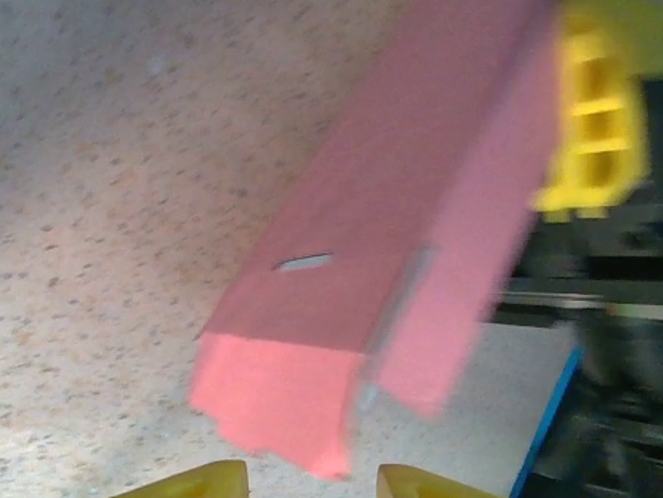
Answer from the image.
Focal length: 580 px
Q1. Could you estimate how far the spot at x=437, y=128 is from the camera in m?
A1. 0.164

Q2. Say whether the spot at x=349, y=319 sits closer to the lens than the spot at x=170, y=369 does. Return a boolean.
A2. True

Q3. Find the depth of the spot at x=452, y=350. Give it in m.
A3. 0.139

